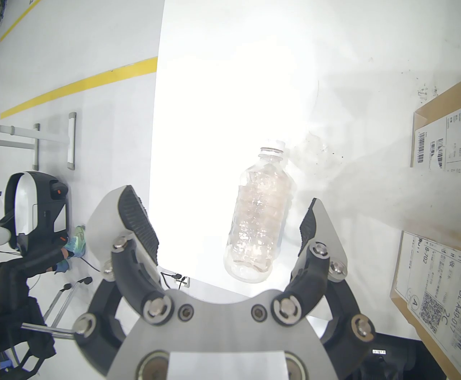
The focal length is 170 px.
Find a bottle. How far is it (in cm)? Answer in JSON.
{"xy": [264, 188], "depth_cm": 21.0}
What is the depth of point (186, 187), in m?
0.308
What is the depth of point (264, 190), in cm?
21.0
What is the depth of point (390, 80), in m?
0.195
